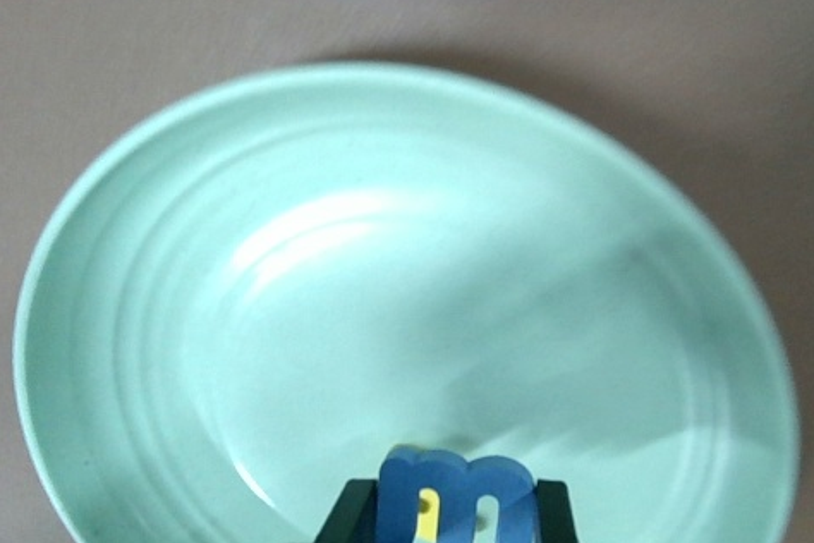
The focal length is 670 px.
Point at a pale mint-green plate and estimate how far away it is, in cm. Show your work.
Location: (328, 265)
Endpoints: (18, 321), (775, 332)
Size in pixels = sqrt((775 - 18)^2 + (332 - 321)^2) = 757 px
Physical size: about 17.9 cm
Depth = focal length * physical size / size in pixels = 670 * 17.9 / 757 = 15.8 cm
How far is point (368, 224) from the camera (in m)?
0.17
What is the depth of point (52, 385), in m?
0.18
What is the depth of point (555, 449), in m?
0.19
